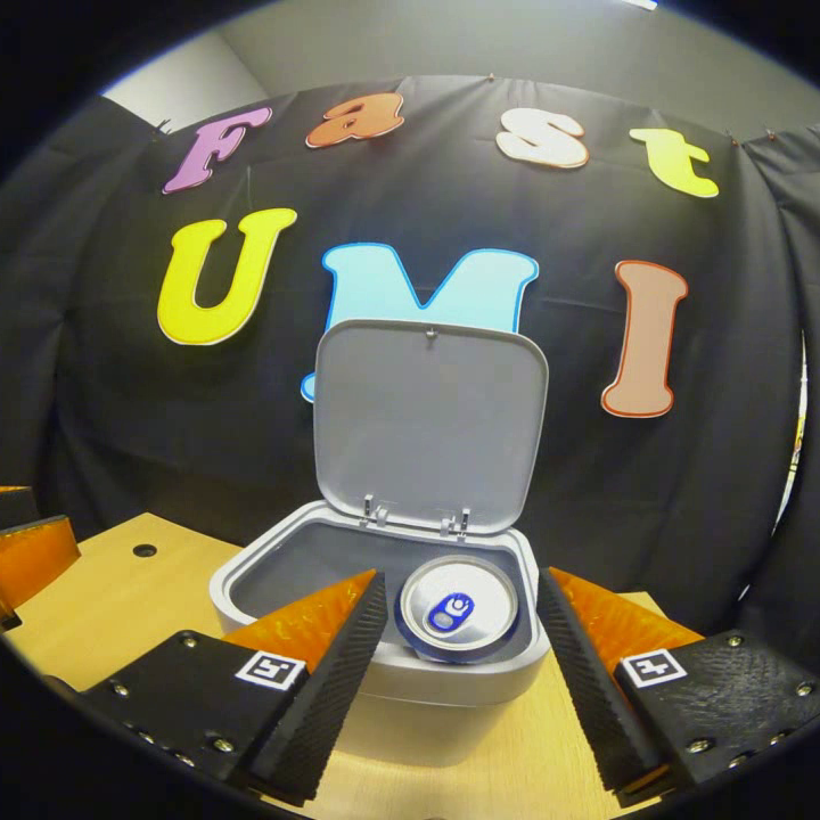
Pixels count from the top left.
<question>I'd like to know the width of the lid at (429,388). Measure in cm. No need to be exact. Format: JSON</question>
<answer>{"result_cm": 19}</answer>
